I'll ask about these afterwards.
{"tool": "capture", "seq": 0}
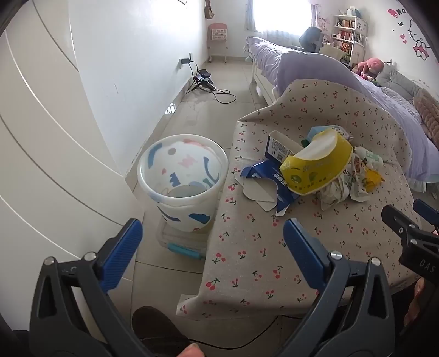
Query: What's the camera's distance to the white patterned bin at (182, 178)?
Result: Roughly 49.1 centimetres.
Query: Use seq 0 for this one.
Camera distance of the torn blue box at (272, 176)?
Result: Roughly 26.3 centimetres.
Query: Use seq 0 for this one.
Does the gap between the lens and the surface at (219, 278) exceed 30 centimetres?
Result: No.
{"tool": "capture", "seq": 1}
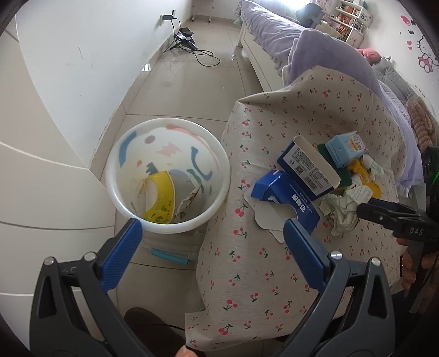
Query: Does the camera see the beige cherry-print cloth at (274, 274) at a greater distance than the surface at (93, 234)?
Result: No.
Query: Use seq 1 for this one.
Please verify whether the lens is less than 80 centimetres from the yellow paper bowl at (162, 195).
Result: Yes.
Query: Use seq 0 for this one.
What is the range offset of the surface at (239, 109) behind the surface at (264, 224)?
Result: Roughly 91.4 centimetres.
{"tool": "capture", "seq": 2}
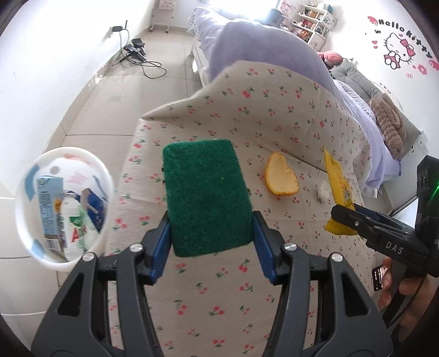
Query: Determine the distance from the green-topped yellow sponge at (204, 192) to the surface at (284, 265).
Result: Roughly 6.7 centimetres.
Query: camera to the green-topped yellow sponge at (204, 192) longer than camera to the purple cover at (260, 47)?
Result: No.
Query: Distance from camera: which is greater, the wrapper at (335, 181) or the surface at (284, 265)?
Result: The wrapper at (335, 181).
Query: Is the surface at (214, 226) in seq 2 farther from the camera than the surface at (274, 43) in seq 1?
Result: No.
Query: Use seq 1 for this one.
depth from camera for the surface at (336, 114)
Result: Roughly 26.3 centimetres.
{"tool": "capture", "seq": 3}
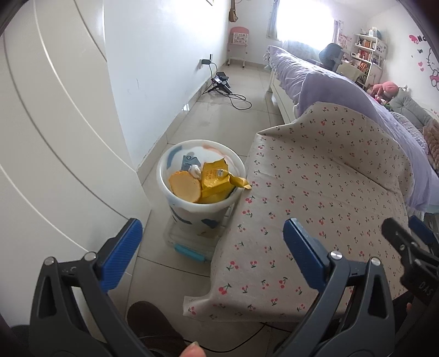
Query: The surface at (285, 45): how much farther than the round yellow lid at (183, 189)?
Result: Roughly 154.1 centimetres.
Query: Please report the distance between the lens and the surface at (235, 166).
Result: Roughly 38.3 centimetres.
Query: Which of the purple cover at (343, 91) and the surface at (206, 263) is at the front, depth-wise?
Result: The purple cover at (343, 91).
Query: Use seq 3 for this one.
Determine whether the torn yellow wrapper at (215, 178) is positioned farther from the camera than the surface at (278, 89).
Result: No.
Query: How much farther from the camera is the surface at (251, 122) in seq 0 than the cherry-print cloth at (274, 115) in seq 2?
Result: 16.8 centimetres.
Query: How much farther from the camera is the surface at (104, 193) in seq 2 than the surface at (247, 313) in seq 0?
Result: 11.9 centimetres.
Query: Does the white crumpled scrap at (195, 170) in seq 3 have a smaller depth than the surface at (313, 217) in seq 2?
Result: No.
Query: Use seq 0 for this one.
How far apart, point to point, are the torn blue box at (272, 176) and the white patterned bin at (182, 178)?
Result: Roughly 29.4 centimetres.
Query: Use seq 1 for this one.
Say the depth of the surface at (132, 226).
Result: Roughly 9.3 centimetres.
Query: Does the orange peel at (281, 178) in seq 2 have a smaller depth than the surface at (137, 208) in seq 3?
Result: Yes.
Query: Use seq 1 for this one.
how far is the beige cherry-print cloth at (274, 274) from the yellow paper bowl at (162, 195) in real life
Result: Roughly 25.4 centimetres.
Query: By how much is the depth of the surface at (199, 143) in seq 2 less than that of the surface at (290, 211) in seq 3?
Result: 14.5 centimetres.
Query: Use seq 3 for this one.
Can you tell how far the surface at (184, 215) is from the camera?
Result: Roughly 34.6 centimetres.
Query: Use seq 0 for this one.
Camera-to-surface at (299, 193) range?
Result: Roughly 22.8 centimetres.
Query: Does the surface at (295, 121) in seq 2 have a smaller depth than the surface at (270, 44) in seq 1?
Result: Yes.
